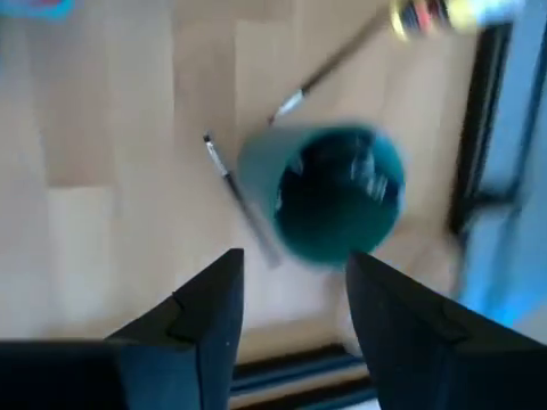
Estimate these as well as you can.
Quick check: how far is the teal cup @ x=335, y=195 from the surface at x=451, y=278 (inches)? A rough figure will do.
Approximately 9 in
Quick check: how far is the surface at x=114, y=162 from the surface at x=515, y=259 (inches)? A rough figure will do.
Approximately 18 in
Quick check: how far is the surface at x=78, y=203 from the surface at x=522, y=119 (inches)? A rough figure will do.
Approximately 17 in
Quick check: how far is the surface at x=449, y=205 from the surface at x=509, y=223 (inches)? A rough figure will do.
Approximately 4 in
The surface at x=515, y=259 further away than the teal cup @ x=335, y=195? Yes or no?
Yes
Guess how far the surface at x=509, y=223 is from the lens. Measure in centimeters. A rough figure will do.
Approximately 43 cm
